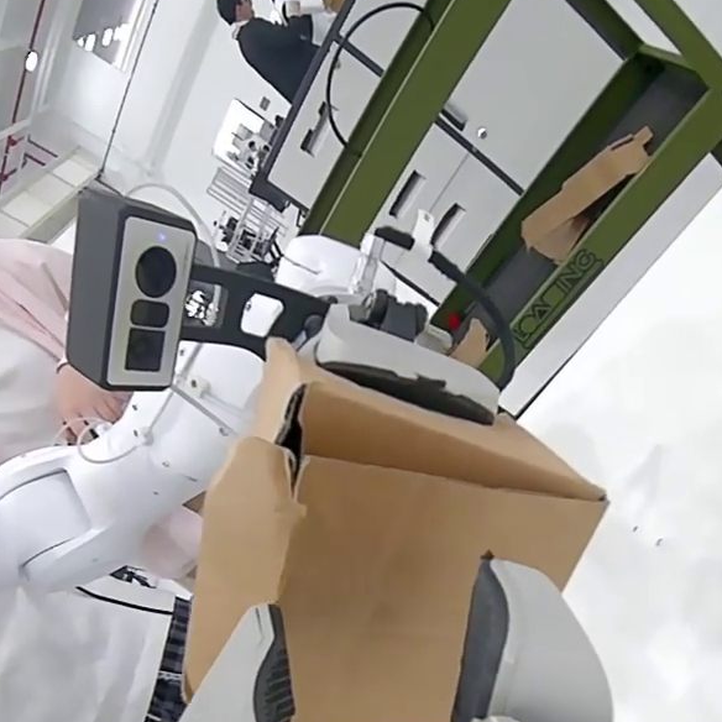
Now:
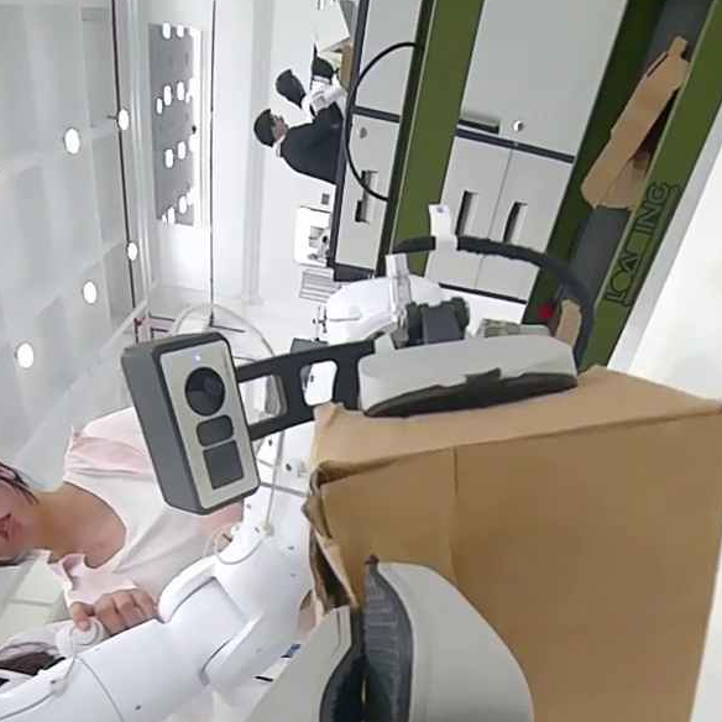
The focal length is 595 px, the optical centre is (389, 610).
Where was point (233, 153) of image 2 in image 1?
[182, 9]
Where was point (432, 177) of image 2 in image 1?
[400, 151]
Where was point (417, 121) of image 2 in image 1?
[404, 90]
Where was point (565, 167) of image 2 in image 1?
[512, 195]
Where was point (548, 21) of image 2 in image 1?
[542, 52]
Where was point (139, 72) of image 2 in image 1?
out of view
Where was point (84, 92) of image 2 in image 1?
out of view
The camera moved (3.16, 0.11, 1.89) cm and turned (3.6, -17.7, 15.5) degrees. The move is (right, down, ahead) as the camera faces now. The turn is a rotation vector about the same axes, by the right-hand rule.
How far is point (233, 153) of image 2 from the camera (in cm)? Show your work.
Match in image 1: (182, 9)
Lens distortion: too large to triangulate
Estimated depth ≈ 507.8 cm
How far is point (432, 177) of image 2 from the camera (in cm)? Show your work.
Match in image 1: (400, 151)
Lens distortion: too large to triangulate
Estimated depth ≈ 73.6 cm
